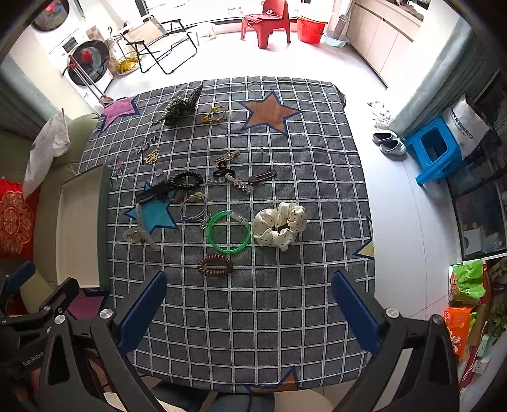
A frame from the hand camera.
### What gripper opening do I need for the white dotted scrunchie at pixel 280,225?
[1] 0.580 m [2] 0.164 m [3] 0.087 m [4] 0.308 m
3

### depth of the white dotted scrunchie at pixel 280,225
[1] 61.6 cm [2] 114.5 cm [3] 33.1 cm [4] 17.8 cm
3

